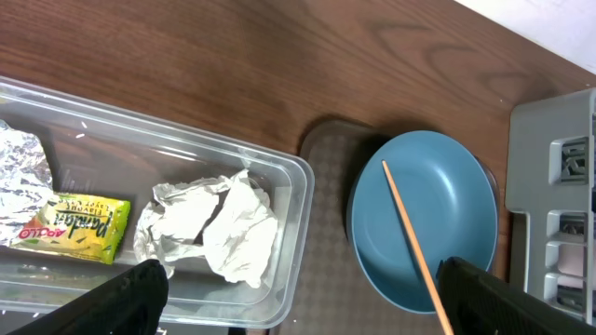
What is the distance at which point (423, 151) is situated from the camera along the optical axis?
378mm

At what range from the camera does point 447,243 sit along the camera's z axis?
0.392 meters

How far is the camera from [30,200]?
0.247 meters

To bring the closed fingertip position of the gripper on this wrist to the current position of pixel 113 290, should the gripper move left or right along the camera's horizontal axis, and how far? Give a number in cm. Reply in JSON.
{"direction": "left", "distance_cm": 4.4}

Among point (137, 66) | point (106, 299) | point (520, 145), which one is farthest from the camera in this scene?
point (520, 145)

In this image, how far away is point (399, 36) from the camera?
41.4 cm

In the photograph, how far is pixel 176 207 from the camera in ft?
0.837

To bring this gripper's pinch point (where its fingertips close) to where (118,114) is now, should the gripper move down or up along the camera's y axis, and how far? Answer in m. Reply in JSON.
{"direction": "up", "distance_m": 0.070}

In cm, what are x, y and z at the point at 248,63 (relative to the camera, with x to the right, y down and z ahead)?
(-5.9, -11.8, 34.1)

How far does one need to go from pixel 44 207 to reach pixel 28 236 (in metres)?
0.025

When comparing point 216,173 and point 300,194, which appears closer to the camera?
point 300,194

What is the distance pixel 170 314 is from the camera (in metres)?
0.205

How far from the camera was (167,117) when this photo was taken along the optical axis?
30.7 centimetres

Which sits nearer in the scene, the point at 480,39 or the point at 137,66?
the point at 137,66

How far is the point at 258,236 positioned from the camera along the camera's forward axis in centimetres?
26.8

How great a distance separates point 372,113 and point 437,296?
22.6 centimetres

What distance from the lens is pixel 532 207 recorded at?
1.351 ft

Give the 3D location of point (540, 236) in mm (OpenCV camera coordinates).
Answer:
(317, 91, 395)

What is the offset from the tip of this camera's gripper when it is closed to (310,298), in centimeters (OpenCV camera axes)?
(1.2, 11.1, 24.0)

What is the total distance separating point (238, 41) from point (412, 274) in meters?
0.347

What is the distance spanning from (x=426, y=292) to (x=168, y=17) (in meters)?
0.423

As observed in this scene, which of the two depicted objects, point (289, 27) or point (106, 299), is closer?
point (106, 299)

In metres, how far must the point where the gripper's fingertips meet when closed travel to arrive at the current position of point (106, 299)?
0.051

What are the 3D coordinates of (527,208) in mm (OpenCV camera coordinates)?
(316, 57, 416)

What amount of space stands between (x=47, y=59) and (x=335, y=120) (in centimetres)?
29.4

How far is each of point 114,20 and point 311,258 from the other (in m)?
0.322

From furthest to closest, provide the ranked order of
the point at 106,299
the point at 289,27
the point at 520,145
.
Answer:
the point at 520,145 > the point at 289,27 > the point at 106,299
